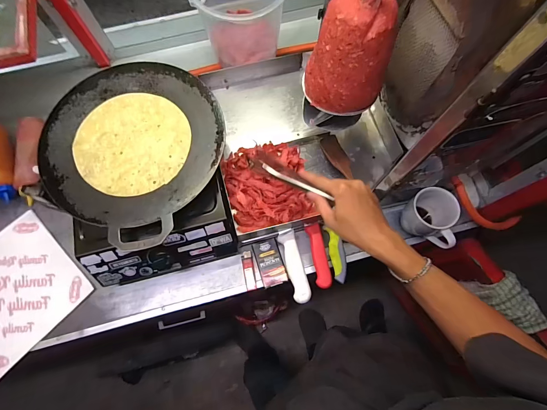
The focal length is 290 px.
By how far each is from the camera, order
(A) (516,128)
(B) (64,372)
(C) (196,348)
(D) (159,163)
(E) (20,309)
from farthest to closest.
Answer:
1. (B) (64,372)
2. (C) (196,348)
3. (E) (20,309)
4. (D) (159,163)
5. (A) (516,128)

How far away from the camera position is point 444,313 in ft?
1.218

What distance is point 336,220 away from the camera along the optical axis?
1.376 ft

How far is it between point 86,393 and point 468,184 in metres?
2.385

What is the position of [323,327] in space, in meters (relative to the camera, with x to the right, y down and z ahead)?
(0.243, 0.600, 1.438)

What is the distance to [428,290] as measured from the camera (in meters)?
0.379

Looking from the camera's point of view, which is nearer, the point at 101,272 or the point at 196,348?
the point at 101,272

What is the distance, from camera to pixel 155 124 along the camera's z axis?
1.846 ft

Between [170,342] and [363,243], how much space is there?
3.172ft

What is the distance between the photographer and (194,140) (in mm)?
546

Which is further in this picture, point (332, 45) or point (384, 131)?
point (384, 131)

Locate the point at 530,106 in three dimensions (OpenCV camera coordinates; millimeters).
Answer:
(286, -109, 326)

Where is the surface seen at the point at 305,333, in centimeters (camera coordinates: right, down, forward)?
(15.6, 62.3, 142.7)

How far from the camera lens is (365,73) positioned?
0.432 m

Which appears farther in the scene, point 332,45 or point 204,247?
point 204,247

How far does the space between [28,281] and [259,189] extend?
1.698 ft

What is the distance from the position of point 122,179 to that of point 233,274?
0.283 metres

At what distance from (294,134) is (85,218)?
0.435 metres

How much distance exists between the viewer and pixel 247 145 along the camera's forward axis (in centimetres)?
65.3

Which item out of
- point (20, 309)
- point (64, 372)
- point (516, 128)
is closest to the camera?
point (516, 128)

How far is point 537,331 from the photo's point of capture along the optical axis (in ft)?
1.957

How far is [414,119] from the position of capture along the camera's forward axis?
1.789ft

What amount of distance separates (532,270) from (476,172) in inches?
12.48
